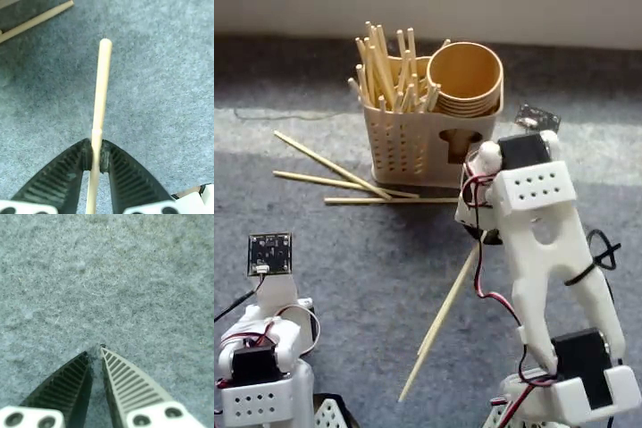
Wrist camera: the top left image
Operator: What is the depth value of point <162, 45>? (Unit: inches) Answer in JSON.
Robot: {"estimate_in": 7.4}
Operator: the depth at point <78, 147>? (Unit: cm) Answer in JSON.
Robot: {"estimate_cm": 11.6}
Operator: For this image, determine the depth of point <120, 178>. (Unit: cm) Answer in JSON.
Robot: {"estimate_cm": 9.5}
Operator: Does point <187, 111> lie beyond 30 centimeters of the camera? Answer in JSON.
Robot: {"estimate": false}
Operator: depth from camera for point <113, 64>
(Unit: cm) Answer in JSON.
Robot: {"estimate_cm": 19.6}
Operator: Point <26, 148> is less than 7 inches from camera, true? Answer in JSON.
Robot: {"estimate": false}
